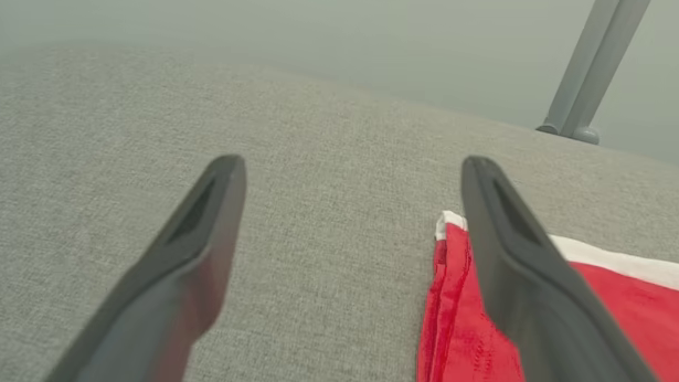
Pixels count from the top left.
The camera sees point column 348, row 27 at a depth of 0.750 meters.
Point column 415, row 188 lies at roughly 0.345 meters from the camera.
The range from the camera to point column 406, row 176 is 0.354 meters.
Between point column 467, row 54 and point column 294, row 98, the one closer to the camera is point column 294, row 98.
Seen from the camera, point column 78, row 188 lies at a depth of 0.295 meters.
